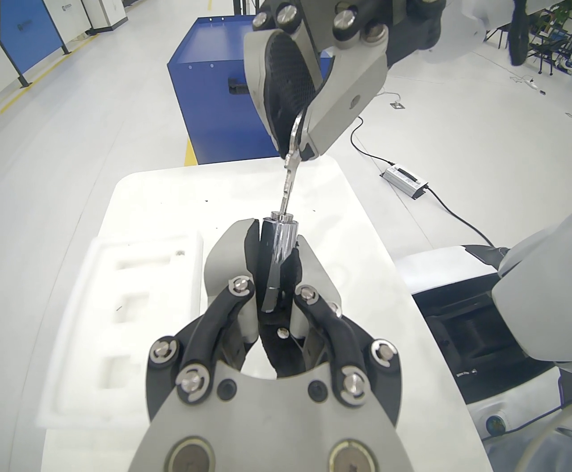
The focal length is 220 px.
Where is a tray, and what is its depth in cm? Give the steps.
Pixel: (88, 312)
Edges: (87, 428), (158, 239)
Size in pixels = √((158 - 87)² + (428 - 239)²) = 202 px
True size ≈ 28.9 cm
Distance = focal length · true size / size in pixels = 220 · 28.9 / 202 = 31.5 cm
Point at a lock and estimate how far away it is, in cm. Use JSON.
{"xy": [279, 244], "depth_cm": 11.0}
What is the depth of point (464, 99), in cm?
236.2
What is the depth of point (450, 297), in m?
0.68
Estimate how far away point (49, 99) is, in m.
2.28
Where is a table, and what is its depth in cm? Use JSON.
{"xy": [358, 251], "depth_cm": 43.4}
